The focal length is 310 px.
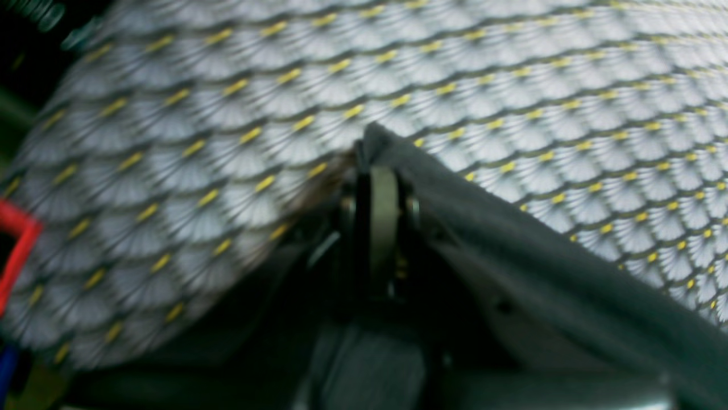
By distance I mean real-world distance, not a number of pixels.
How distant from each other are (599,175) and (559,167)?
0.094 ft

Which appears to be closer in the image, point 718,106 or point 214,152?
point 214,152

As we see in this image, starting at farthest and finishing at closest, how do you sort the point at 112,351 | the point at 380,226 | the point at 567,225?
the point at 567,225 > the point at 112,351 > the point at 380,226

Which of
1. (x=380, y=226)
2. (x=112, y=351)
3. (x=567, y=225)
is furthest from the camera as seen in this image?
(x=567, y=225)

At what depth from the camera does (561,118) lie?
192 mm

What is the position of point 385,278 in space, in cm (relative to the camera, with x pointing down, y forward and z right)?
(2.3, 10.3, 0.5)

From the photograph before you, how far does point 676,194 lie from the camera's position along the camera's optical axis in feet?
0.66

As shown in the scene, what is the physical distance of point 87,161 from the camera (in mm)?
146

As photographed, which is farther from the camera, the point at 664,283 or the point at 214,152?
the point at 664,283

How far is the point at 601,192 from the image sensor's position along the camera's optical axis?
19.3cm

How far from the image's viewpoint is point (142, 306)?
14.8 cm

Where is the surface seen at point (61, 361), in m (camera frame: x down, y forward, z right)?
(0.072, 0.141, -0.144)

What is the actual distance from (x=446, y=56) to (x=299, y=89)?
89mm

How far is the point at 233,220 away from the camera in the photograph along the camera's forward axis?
0.519ft

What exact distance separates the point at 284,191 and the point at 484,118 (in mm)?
124

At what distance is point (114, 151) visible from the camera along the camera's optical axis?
149 millimetres

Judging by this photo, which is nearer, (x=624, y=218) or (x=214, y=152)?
(x=214, y=152)

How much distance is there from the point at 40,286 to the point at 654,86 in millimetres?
372

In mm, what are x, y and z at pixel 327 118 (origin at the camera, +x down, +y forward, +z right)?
(-49, 170, -23)

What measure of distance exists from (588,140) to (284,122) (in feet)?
0.61

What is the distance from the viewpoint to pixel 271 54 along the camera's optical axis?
166 millimetres

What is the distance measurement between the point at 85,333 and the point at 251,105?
0.14m

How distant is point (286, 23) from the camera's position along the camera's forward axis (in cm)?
16.9
